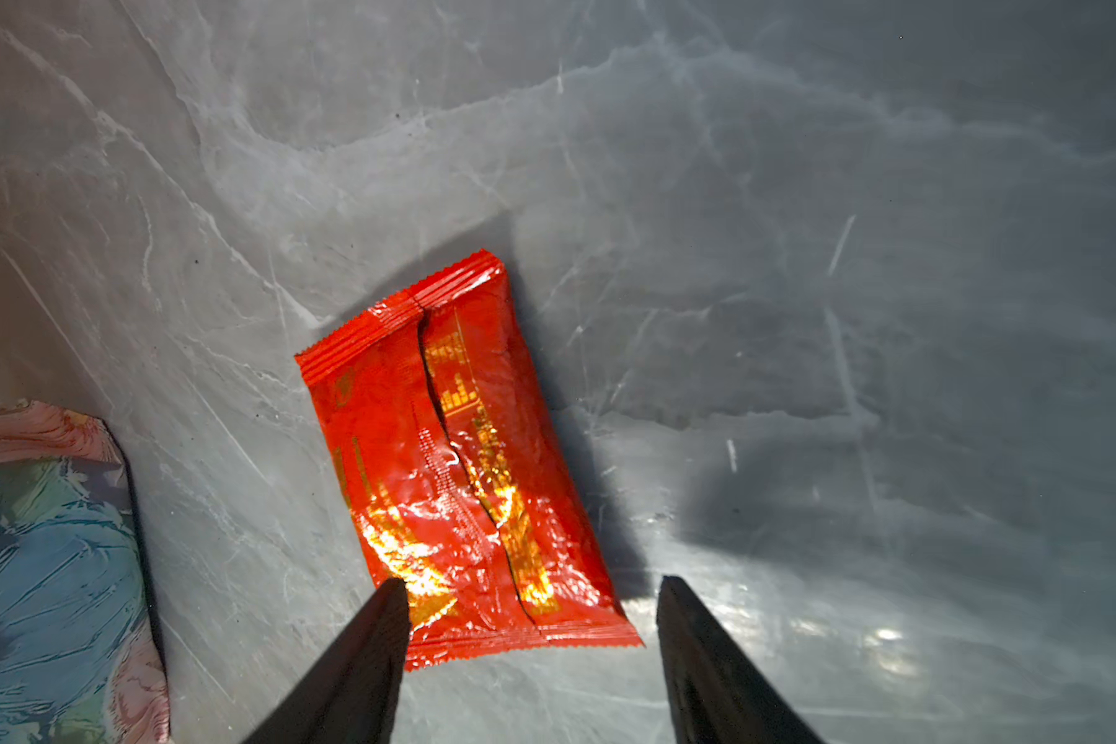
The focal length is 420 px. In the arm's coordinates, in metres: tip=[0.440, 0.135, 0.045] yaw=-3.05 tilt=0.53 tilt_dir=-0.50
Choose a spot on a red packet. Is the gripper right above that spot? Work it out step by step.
Red packet: pixel (469, 518)
Going straight down, the gripper lands at: (550, 562)
Gap right in the picture ≈ -0.023 m
Gap up in the picture ≈ 0.007 m
Picture right, in the arm's axes = (cos(yaw), sin(yaw)) = (cos(-3.05), sin(-3.05)) = (-0.996, -0.091)
Picture up, in the arm's axes = (-sin(yaw), cos(yaw)) = (0.091, -0.996)
Move = gap right × picture right + gap up × picture up = -0.023 × (-0.996, -0.091) + 0.007 × (0.091, -0.996) = (0.024, -0.005) m
Goal = tip + move = (0.440, 0.135) + (0.024, -0.005) = (0.464, 0.130) m
Distance to move = √(0.024² + (-0.005)²) = 0.025 m
Lined up (within 0.02 m)? 0.025 ≥ 0.02, so no
